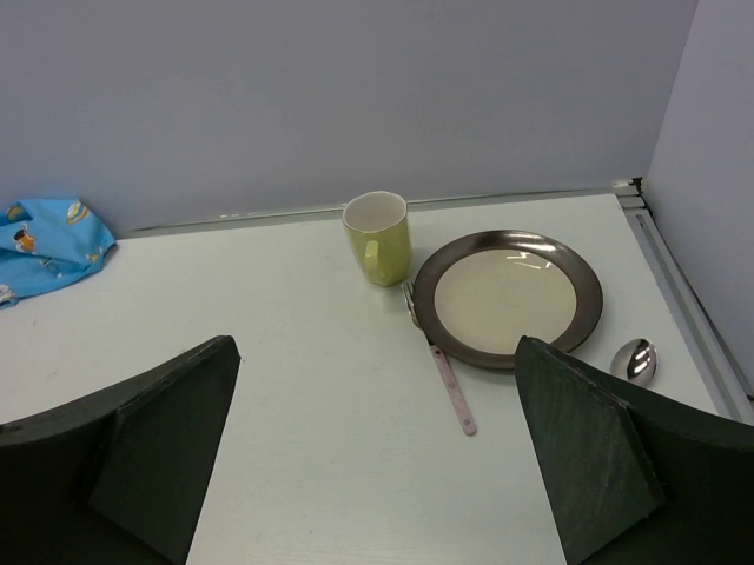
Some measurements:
Suppose the shiny metal spoon near [634, 361] leans over sideways onto the speckled pink handle near [456, 397]. Which side of the shiny metal spoon near [634, 361] should be propped, right or left, camera's view?
left

Seen from the wrist camera, should the robot steer its gripper right or left to retreat from the shiny metal spoon near [634, 361]?
left

